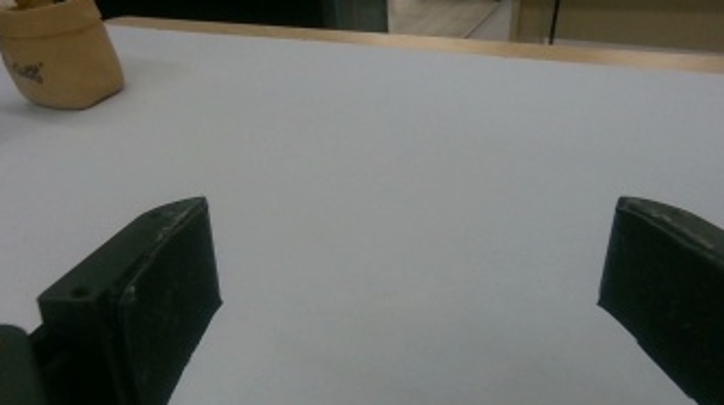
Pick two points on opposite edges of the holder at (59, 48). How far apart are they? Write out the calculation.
Physical span ≈ 7.8 cm
Edge pixels: (7, 66), (104, 28)
Span in the image = √((104 − 7)² + (66 − 28)²) = 104 px
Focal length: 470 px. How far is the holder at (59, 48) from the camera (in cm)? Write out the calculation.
Depth = focal length × physical span ÷ span in the image = 470 × 7.8 ÷ 104 = 35.2 cm
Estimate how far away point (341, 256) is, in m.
0.22
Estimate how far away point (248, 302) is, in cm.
20.4
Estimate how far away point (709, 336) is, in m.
0.07
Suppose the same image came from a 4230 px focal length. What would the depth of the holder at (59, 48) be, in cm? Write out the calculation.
Depth = focal length × physical span ÷ span in the image = 4230 × 7.8 ÷ 104 = 317.2 cm
